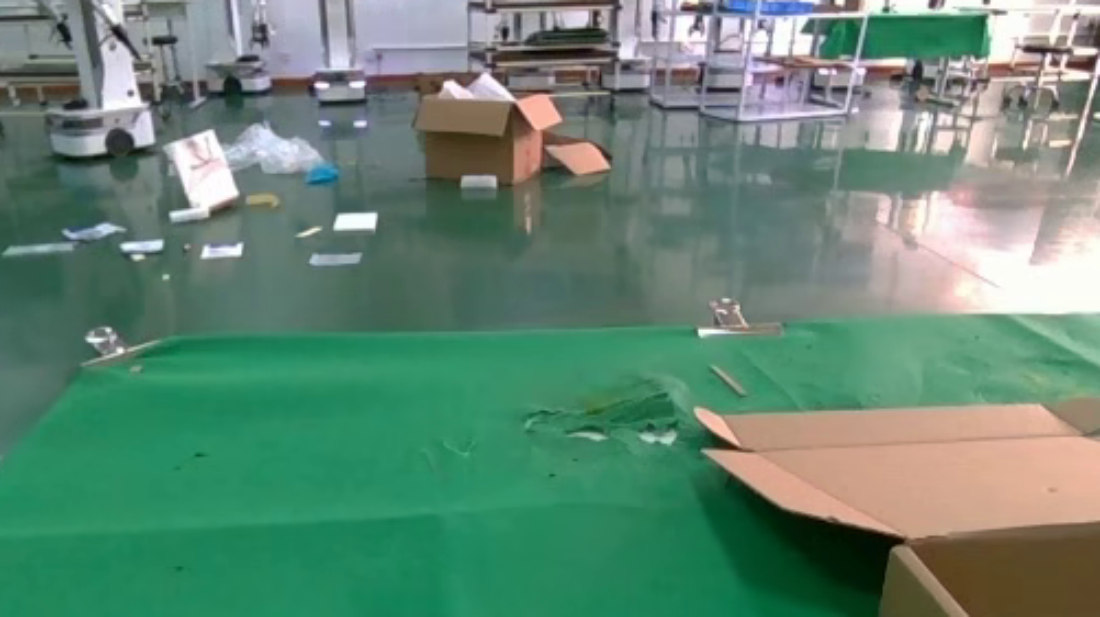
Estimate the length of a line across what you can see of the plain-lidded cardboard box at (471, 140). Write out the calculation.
True span ≈ 54.5 cm
Edges: (425, 141), (541, 139)
Span in pixels = √((541 - 425)² + (141 - 139)²) = 116 px
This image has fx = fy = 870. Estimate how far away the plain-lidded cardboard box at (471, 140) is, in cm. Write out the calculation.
Depth = focal length × true span / span in pixels = 870 × 54.5 / 116 = 408.8 cm
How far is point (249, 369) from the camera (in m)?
0.760
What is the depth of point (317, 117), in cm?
525.9
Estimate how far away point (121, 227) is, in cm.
359.5
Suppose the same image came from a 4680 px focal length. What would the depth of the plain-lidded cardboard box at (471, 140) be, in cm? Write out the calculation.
Depth = focal length × true span / span in pixels = 4680 × 54.5 / 116 = 2198.8 cm
